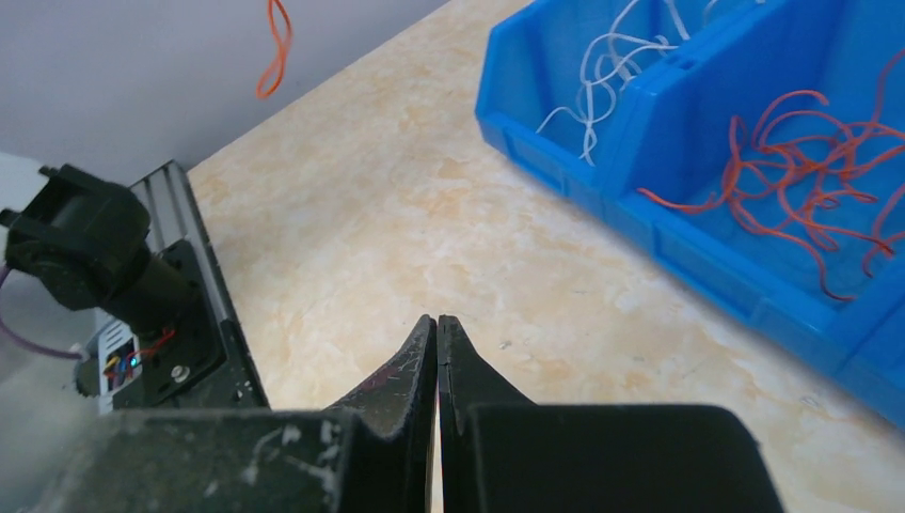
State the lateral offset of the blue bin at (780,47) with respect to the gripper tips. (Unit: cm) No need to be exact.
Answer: Right 22 cm
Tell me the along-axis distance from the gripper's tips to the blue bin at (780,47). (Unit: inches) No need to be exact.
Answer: 8 in
